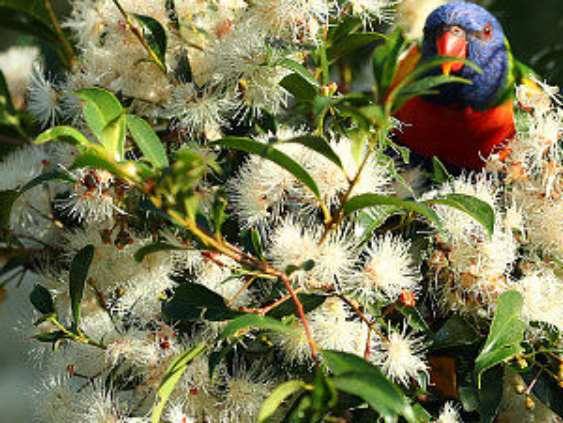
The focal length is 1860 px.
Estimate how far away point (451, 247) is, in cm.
98.7
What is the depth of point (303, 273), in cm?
93.6
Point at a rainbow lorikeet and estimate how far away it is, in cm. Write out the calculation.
Pixel: (466, 94)
Opposite edges: (453, 168), (471, 4)
Span in pixels = √((471 − 453)² + (168 − 4)²) = 165 px
Actual span ≈ 9.3 cm
Depth = focal length × actual span ÷ span in pixels = 1860 × 9.3 ÷ 165 = 104.8 cm
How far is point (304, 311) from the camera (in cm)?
93.5
